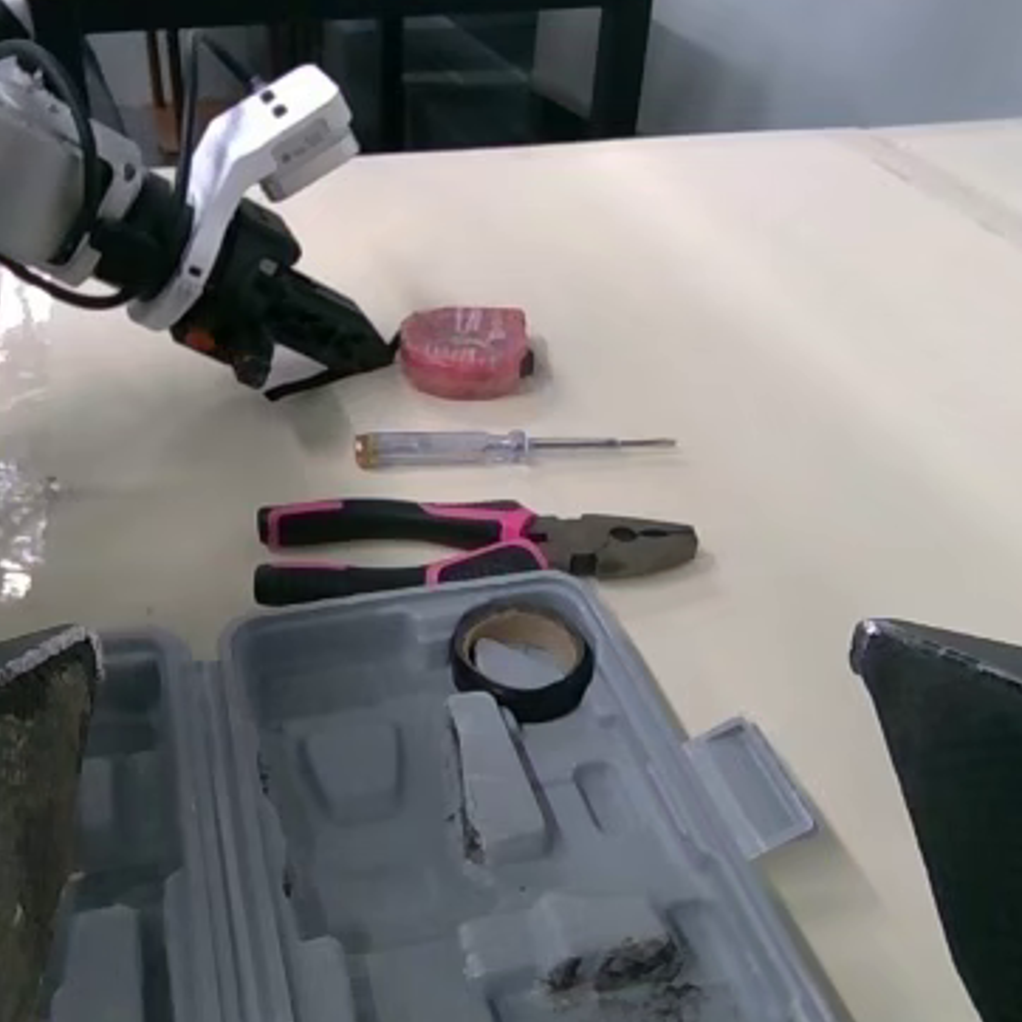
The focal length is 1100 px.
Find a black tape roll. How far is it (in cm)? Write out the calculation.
Position in the image: (515, 622)
Edge pixels: (457, 624), (585, 691)
Apparent span = sqrt((585 - 457)^2 + (691 - 624)^2) = 144 px
Physical span: about 4.4 cm
Distance = focal length * physical span / apparent span = 1100 * 4.4 / 144 = 33.6 cm
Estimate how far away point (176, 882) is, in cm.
26.6
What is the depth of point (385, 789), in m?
0.30
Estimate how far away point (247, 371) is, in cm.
47.5
